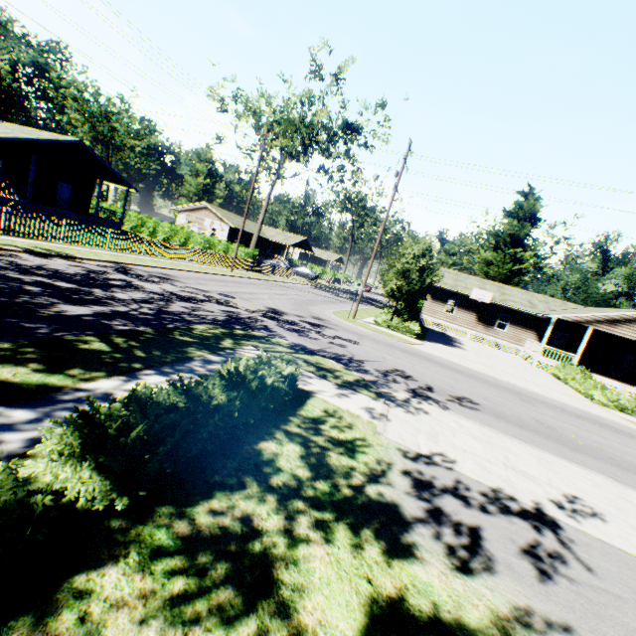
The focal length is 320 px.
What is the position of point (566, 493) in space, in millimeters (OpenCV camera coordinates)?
(5241, 3693, 6695)

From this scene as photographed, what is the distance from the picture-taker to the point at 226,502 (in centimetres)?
392

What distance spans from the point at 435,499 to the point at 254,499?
305 centimetres

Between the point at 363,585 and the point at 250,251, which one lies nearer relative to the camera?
the point at 363,585

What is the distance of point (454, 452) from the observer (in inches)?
276

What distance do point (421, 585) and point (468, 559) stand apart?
1001 mm

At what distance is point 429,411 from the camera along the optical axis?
8.98 m

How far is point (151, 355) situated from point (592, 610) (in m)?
8.26

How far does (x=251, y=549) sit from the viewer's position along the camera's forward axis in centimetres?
342

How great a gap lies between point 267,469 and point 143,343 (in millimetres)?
4702

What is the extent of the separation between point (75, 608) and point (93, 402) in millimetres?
1836

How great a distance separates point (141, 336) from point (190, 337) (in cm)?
127

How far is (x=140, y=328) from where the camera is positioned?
8.41 meters

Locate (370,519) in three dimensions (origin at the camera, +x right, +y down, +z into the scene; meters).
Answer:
(0.72, 2.76, 4.37)

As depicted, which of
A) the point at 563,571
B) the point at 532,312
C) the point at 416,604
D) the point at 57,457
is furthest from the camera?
the point at 532,312

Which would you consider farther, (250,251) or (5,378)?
(250,251)

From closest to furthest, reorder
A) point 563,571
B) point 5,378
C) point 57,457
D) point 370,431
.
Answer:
point 57,457 → point 563,571 → point 5,378 → point 370,431

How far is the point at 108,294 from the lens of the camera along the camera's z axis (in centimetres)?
1083

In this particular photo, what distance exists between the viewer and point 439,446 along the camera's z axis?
7086mm

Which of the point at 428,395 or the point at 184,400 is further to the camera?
the point at 428,395

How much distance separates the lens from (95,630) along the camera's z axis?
2.41 metres

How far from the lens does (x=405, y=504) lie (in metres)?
4.89

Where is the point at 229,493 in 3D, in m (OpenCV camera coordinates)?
(-1.14, 2.24, 4.07)
